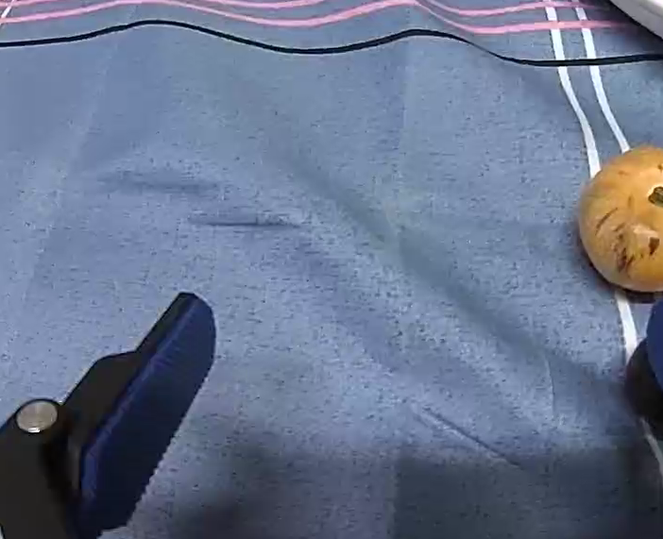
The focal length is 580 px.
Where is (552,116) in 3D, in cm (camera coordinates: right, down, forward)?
(7.8, -5.2, 18.8)

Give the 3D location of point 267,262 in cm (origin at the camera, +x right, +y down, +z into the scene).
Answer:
(-1.9, -0.2, 17.4)

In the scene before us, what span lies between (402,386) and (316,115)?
0.104 metres

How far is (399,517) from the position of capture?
133 mm

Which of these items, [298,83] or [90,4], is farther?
[90,4]

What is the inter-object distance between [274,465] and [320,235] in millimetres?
68

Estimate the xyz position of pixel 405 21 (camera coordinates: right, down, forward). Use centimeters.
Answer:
(2.9, -10.0, 21.8)

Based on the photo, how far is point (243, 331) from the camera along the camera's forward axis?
0.165m

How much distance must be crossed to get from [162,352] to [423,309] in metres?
0.077

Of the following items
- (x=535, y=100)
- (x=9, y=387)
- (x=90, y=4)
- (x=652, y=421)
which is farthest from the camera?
(x=90, y=4)

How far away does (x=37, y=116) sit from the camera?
0.223 metres

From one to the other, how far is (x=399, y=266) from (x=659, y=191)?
0.077 metres

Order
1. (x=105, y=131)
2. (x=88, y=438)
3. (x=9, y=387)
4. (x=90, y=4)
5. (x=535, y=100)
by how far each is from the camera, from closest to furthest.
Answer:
(x=88, y=438) < (x=9, y=387) < (x=535, y=100) < (x=105, y=131) < (x=90, y=4)

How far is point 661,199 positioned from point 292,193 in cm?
11.1

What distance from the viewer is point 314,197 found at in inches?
7.10

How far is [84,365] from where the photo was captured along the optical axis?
166 mm

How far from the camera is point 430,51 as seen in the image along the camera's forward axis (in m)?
0.208

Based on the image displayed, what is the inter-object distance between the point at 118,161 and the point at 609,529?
0.194 metres

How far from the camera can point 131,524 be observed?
0.459 ft

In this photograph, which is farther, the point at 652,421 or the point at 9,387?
the point at 9,387

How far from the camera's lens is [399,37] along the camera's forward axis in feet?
0.705

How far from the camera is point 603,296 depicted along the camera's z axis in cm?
15.6

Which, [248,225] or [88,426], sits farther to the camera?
[248,225]
